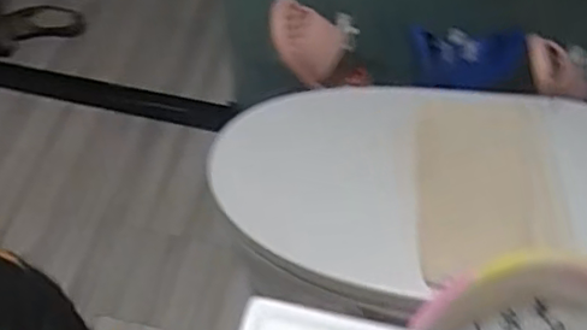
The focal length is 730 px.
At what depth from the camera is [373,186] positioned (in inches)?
46.74

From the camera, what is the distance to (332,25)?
1.41 meters

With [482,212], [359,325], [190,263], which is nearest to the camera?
[359,325]

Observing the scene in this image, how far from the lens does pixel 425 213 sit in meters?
1.16

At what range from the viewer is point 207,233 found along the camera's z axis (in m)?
1.59

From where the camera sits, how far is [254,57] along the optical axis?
189.3cm

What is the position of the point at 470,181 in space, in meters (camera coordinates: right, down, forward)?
(0.280, 0.028, 1.162)

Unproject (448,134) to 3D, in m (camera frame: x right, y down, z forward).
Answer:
(0.253, -0.048, 1.210)

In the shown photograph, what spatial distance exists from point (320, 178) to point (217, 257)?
1.573 ft

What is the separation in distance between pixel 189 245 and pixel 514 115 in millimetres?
762

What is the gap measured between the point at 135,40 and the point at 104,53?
0.318 feet

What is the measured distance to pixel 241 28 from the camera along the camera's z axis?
1.88 meters

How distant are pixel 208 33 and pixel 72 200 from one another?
58.9 centimetres

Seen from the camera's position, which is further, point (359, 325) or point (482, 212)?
point (482, 212)

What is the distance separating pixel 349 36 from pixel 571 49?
0.41m

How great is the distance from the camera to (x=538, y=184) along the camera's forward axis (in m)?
1.13

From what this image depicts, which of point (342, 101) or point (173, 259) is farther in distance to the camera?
point (173, 259)

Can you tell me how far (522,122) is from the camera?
1.18 m

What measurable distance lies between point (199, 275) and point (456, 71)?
2.275ft

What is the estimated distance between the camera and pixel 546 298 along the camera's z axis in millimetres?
971

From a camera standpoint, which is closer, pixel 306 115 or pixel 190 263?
pixel 306 115

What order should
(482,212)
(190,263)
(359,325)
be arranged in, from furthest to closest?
(190,263)
(482,212)
(359,325)

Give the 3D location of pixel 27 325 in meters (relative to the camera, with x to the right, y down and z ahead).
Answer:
(-0.100, 0.060, 0.267)
